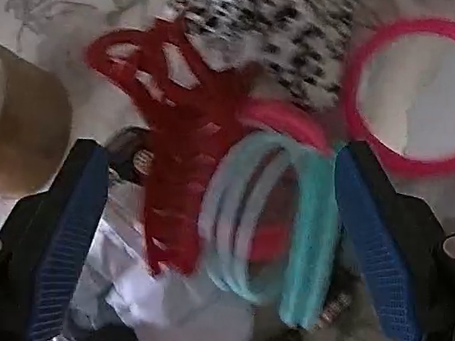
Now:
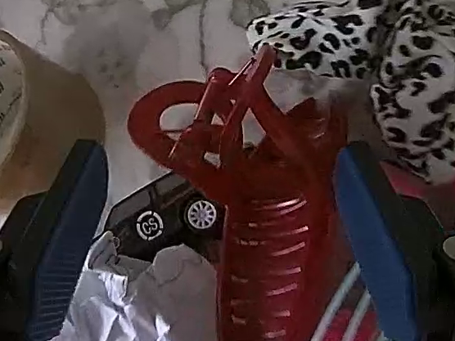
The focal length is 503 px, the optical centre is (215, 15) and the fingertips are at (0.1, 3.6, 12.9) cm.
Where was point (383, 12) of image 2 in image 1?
out of view
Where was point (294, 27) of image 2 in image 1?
out of view
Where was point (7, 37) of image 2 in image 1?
out of view
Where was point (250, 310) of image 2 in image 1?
[165, 202]
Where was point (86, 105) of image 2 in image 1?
[58, 98]
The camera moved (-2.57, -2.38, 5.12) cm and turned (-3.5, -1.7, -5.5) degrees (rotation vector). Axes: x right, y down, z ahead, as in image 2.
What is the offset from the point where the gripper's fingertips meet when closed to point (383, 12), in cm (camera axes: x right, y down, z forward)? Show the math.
Match in image 1: out of view, so can't triangulate
Depth: about 14.1 cm
Right of the camera: about 4.9 cm
Down from the camera: about -0.1 cm
From the fingertips = (right, down, depth) - fingertips = (4.9, -0.1, 14.1) - (0.1, 3.6, 12.9) = (4.8, -3.7, 1.2) cm
If I closed now, would that point be between the fingertips? no
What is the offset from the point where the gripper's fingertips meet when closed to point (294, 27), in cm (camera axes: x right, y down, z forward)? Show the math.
Match in image 1: out of view, so can't triangulate
Depth: about 16.4 cm
Right of the camera = (x - centre x) * depth / focal length = (294 - 215) * 16.4 / 503 = 2.6 cm
Down from the camera = (y - centre y) * depth / focal length = (27 - 15) * 16.4 / 503 = 0.4 cm
From the fingertips = (right, down, depth) - fingertips = (2.6, 0.4, 16.4) - (0.1, 3.6, 12.9) = (2.5, -3.2, 3.5) cm
If I closed now, would that point be between the fingertips? no
